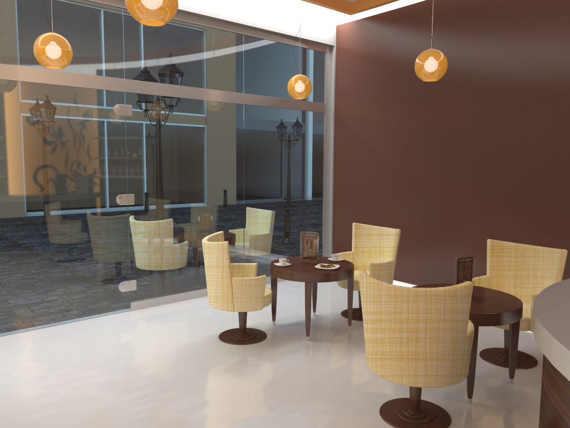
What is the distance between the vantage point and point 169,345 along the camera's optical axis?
4.66 meters

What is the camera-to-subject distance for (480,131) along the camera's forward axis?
19.0 feet

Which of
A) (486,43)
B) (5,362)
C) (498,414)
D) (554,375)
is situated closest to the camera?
(554,375)

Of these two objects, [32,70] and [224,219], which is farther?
[224,219]

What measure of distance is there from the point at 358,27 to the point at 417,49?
3.76 ft

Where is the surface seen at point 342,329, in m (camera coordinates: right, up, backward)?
(0.60, -1.21, -5.15)

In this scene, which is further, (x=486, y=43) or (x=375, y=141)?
(x=375, y=141)

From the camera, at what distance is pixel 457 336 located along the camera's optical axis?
3.00 m

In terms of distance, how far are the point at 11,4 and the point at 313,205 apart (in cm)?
459

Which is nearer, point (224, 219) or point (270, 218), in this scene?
point (224, 219)

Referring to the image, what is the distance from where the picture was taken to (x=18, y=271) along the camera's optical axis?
16.2 feet

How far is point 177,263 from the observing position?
611 cm

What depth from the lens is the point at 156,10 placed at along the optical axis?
268cm

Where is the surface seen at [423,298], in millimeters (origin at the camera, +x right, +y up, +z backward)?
(824, -500, -2929)

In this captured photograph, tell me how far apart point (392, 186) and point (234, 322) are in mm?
2977

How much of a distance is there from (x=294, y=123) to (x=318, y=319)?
119 inches

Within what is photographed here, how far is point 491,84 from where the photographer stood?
5.65 metres

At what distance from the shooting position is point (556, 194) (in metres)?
5.07

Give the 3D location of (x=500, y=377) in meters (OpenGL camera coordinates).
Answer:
(1.76, -1.33, -4.03)

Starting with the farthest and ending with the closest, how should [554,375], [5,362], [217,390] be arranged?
[5,362]
[217,390]
[554,375]

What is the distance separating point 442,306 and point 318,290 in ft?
12.7

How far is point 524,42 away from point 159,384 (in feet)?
16.3

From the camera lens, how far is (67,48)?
406cm
